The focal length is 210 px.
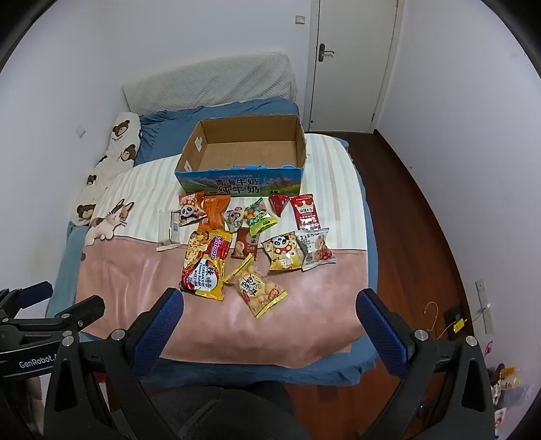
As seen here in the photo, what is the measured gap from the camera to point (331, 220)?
54.9 centimetres

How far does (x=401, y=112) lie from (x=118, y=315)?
2.16m

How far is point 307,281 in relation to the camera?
484 mm

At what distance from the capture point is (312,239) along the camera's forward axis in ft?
1.65

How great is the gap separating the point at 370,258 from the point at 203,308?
1.479 ft

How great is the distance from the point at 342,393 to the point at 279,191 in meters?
1.12

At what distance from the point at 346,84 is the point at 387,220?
121.7 centimetres

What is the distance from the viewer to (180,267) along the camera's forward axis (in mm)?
500

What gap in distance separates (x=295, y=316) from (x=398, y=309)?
1.01m

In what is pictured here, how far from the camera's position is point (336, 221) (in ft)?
1.79

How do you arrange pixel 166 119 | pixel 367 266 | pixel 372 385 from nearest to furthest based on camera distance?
pixel 367 266 → pixel 372 385 → pixel 166 119

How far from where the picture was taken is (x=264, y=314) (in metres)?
0.45

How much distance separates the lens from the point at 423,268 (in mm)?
1232

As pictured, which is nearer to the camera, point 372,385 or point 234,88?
point 372,385

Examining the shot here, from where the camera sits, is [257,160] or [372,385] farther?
[372,385]

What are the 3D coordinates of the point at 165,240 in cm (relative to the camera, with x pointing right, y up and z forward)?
(-31.8, -2.9, 51.4)

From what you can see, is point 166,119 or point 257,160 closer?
point 257,160

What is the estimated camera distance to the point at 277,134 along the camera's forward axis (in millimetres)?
671

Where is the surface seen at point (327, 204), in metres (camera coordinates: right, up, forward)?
(0.132, 0.071, 0.568)

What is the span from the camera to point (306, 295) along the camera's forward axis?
0.47m

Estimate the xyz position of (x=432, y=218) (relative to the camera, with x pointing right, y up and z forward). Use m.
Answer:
(1.254, 0.093, 1.385)

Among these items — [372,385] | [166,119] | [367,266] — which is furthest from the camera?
[166,119]

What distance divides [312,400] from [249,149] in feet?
4.14
